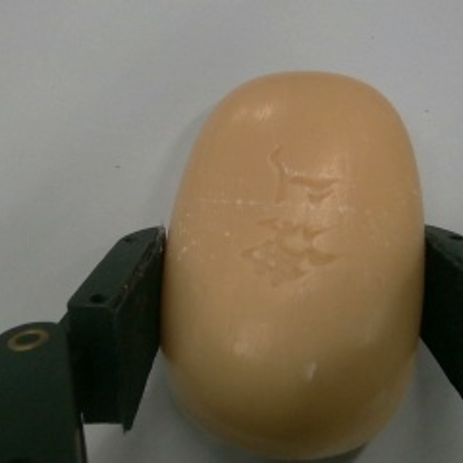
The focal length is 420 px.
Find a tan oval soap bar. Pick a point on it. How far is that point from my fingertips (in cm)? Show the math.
Where the fingertips would meet: pixel (278, 259), depth ≈ 11.4 cm
Tan oval soap bar: pixel (296, 267), depth ≈ 7.4 cm
Forward = object depth − fingertip depth = 7.4 − 11.4 = -4.0 cm
Right of the fingertips ≈ 0.0 cm
Down from the fingertips ≈ -0.1 cm
Total distance = √(forward² + right² + down²) = √((-4.0)² + 0.0² + (-0.1)²) = 4.0 cm
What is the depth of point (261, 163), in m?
0.083
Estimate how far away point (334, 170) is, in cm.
8.0
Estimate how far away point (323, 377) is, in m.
0.069
